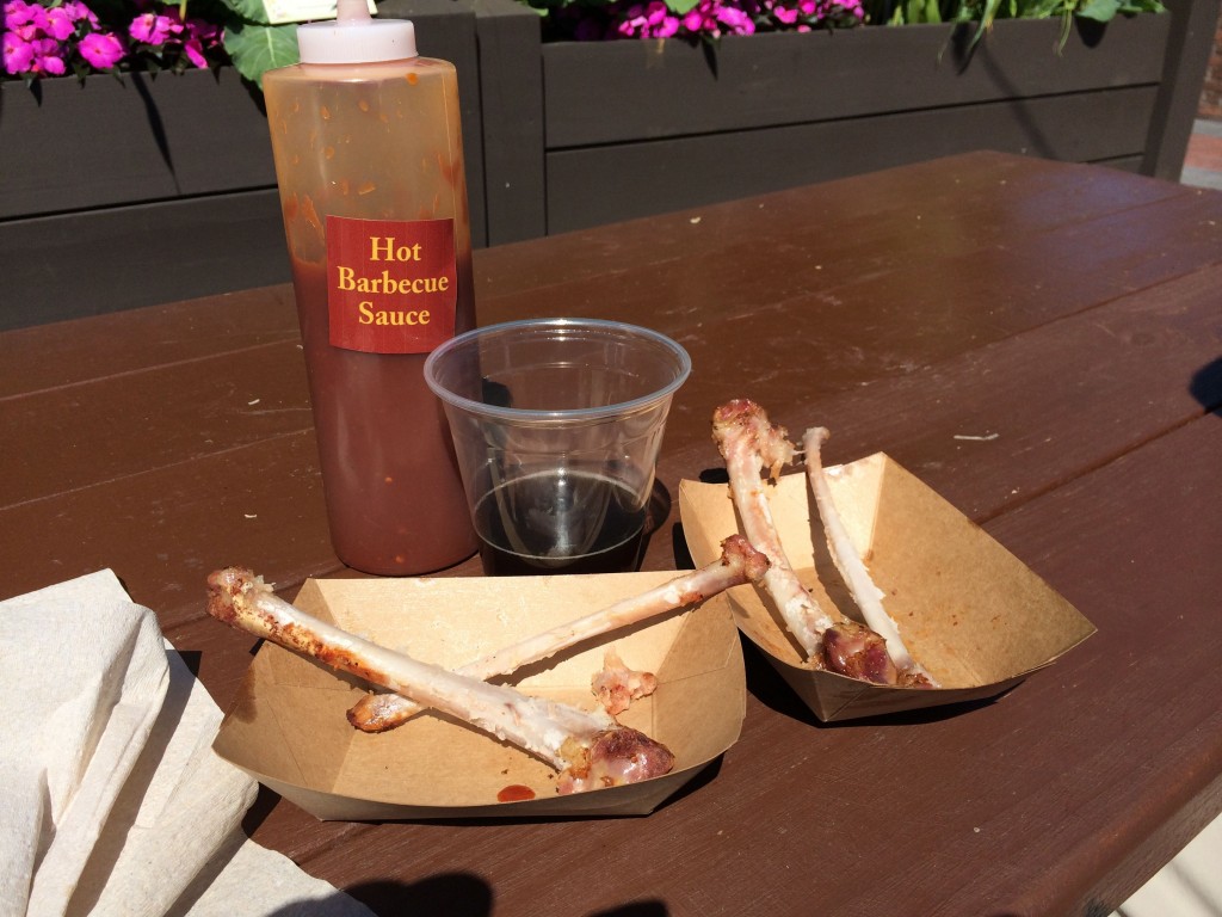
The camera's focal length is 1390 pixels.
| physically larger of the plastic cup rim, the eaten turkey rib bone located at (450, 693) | The eaten turkey rib bone. |
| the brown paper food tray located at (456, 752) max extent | 17cm. |
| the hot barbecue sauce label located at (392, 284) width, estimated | 5cm. |
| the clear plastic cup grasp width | 9cm. |
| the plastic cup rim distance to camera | 47cm. |
